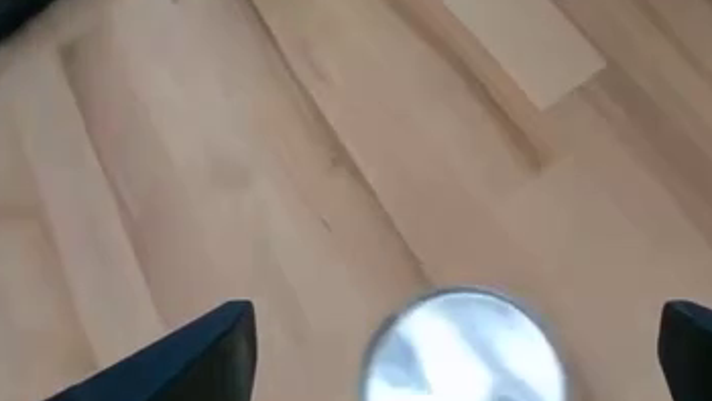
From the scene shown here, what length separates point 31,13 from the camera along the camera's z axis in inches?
19.83

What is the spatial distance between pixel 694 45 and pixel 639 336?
14.5cm

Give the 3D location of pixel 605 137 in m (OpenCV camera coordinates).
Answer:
(0.121, -0.030, 0.312)

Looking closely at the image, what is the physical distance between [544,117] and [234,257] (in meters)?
0.18

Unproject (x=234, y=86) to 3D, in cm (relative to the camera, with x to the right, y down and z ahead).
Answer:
(-7.3, -6.9, 41.1)

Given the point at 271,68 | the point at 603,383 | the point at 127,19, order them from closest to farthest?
the point at 603,383 → the point at 271,68 → the point at 127,19

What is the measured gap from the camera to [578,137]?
31.7cm

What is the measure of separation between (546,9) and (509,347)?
0.700 feet

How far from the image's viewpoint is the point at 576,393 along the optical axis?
0.911 feet

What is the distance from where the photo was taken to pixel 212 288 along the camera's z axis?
36.7 centimetres

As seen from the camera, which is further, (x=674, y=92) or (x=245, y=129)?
(x=245, y=129)

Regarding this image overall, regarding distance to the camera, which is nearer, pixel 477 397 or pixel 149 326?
pixel 477 397

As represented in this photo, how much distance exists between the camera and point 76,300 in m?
0.40

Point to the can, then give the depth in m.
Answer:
[464, 391], 0.204 m

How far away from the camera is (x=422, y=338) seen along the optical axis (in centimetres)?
21.5

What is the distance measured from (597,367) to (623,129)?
11.4cm

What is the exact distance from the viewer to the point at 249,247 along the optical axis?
0.37 meters

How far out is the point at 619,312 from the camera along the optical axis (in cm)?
28.2
